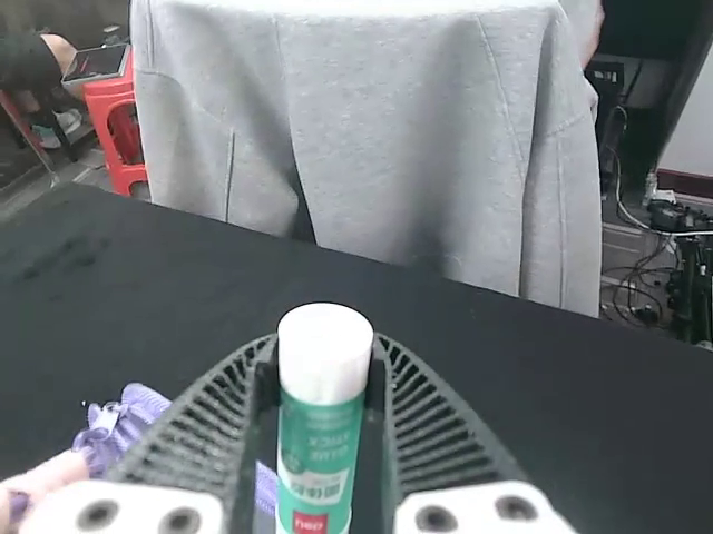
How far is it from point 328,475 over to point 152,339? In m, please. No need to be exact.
0.43
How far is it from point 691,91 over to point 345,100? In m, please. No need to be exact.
1.32
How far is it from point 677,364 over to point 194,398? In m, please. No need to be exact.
0.46
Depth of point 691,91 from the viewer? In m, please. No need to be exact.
1.37
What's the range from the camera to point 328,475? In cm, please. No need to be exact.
13
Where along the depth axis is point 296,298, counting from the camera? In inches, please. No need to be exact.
21
